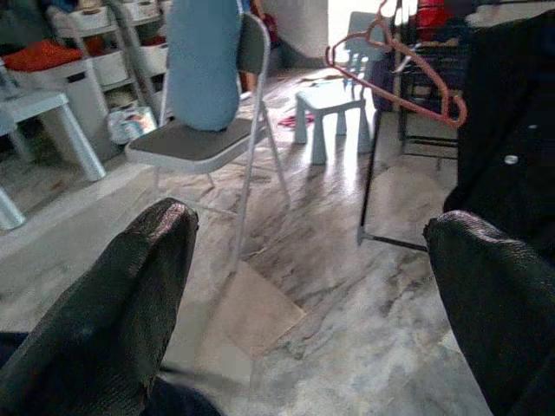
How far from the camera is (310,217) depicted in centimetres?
135.9

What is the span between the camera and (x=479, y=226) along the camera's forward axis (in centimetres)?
8.5

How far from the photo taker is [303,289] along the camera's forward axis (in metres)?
1.075

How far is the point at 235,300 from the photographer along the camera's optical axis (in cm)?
106.3

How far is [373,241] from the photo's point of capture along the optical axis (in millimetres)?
1220

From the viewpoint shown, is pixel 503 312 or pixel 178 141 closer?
pixel 503 312

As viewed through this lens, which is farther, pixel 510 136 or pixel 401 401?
pixel 401 401

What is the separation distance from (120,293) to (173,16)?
1.228 metres

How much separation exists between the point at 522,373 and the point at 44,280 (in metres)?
1.471

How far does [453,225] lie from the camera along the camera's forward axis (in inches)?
3.54

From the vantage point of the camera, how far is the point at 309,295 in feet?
3.456

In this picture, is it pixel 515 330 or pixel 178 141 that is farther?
pixel 178 141

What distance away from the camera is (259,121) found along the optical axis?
112.4 cm

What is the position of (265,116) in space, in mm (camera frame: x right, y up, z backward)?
(-36, 285, -1133)

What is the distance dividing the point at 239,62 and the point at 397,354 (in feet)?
3.060

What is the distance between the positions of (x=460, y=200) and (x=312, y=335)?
1.742 feet

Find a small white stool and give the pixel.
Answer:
[335, 108]

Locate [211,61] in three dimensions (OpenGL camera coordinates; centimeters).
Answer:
(-19.7, 43.1, -105.3)
